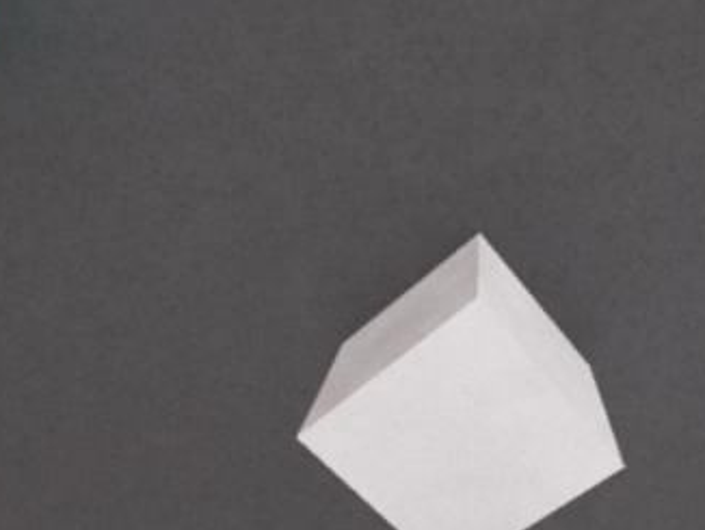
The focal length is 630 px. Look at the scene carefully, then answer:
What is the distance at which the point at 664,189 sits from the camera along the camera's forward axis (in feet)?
0.60

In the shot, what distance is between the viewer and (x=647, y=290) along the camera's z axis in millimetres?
192

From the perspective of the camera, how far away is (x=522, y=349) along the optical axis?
14.4 cm

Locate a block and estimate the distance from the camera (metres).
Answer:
(461, 412), 0.151 metres

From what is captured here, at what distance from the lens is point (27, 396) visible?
0.25 m
